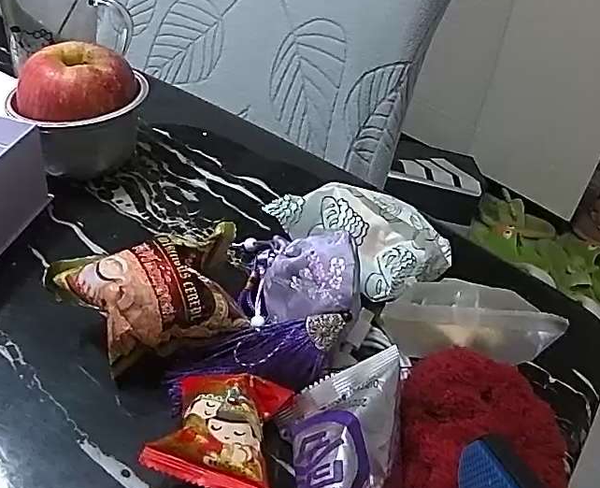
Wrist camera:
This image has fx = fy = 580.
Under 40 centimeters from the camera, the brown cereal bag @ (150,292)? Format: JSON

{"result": true}

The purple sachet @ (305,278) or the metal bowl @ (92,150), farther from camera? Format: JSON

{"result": "metal bowl"}

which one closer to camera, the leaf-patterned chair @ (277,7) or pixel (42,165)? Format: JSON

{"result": "pixel (42,165)"}

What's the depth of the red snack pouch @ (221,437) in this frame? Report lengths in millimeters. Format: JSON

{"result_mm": 206}

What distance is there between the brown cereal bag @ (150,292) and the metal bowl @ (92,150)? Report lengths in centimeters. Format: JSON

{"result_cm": 14.4}

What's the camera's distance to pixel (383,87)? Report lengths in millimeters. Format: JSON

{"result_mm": 515}

